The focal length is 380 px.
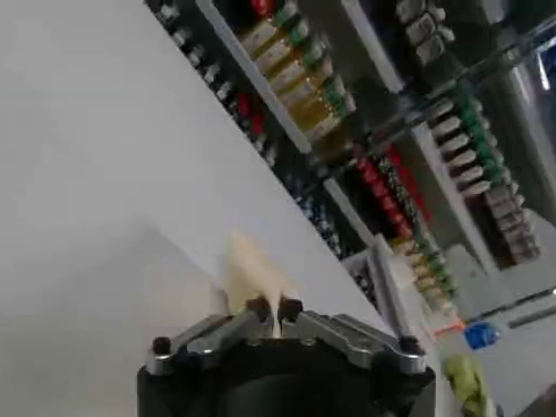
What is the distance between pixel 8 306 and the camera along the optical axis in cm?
14.4

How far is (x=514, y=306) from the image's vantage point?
1603mm

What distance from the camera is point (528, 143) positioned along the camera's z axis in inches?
58.57

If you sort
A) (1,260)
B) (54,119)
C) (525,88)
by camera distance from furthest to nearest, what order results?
1. (525,88)
2. (54,119)
3. (1,260)

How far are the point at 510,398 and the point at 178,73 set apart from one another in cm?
343.8

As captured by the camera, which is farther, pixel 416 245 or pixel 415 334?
pixel 416 245

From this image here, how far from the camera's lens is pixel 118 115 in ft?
0.92

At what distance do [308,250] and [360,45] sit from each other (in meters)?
1.21

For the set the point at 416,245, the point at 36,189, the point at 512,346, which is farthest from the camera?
the point at 512,346

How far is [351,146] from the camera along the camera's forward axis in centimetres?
125.3

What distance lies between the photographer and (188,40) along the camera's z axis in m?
1.26

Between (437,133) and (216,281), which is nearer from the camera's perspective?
(216,281)

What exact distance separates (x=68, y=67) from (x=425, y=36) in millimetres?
1240

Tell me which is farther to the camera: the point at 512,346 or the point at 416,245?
the point at 512,346

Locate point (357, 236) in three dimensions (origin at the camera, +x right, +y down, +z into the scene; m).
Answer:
(0.347, 0.124, 1.685)

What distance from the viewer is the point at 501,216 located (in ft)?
5.09

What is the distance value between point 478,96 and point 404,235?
598 millimetres

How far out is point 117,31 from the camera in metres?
0.35

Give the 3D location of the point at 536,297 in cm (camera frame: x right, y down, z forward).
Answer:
(103.8, 36.0, 156.9)

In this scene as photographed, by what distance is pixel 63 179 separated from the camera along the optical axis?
0.20m

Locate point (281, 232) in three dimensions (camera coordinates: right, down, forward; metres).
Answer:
(0.003, 0.031, 0.473)

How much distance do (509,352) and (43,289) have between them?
322.5 cm

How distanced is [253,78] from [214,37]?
287 mm
